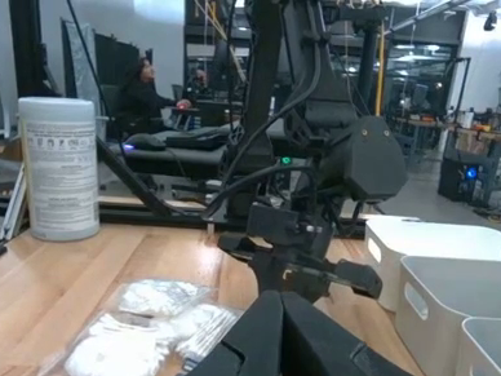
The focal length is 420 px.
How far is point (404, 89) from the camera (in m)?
4.679
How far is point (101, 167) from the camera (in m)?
0.759
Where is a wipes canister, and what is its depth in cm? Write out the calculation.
Pixel: (58, 168)
Opposite edges: (56, 97), (61, 241)
Apparent size = √((61 - 56)² + (241 - 97)²) = 144 px
Real size ≈ 21.1 cm
Distance = focal length × real size / apparent size = 420 × 21.1 / 144 = 61.5 cm
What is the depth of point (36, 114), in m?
0.587
